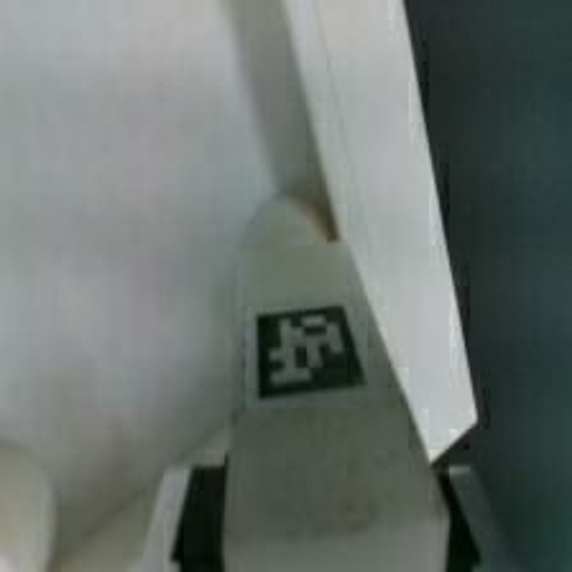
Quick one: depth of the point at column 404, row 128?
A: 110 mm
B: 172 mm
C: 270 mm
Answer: A
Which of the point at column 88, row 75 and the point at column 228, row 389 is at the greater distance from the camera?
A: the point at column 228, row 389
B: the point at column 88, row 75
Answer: A
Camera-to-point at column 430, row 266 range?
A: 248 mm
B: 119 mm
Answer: B
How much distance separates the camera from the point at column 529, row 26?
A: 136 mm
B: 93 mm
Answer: A
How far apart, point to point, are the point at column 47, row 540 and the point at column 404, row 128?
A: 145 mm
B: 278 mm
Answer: A
